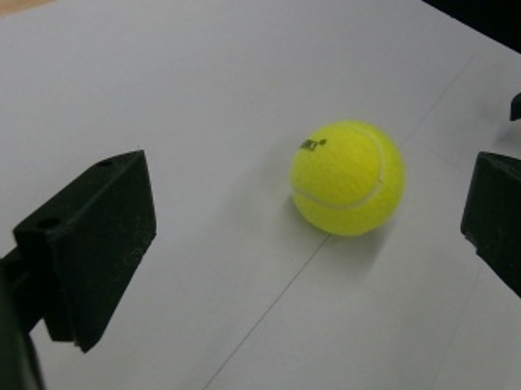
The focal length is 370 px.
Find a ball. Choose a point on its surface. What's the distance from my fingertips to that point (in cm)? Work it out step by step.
Where the fingertips would meet: pixel (301, 186), depth ≈ 10.8 cm
Ball: pixel (348, 177), depth ≈ 18.6 cm
Forward = object depth − fingertip depth = 18.6 − 10.8 = 7.8 cm
Right of the fingertips ≈ 2.7 cm
Down from the fingertips ≈ -0.8 cm
Distance = √(forward² + right² + down²) = √(7.8² + 2.7² + (-0.8)²) = 8.3 cm
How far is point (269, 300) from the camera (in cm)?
20.0
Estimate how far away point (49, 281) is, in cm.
6.5
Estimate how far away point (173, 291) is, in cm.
19.2
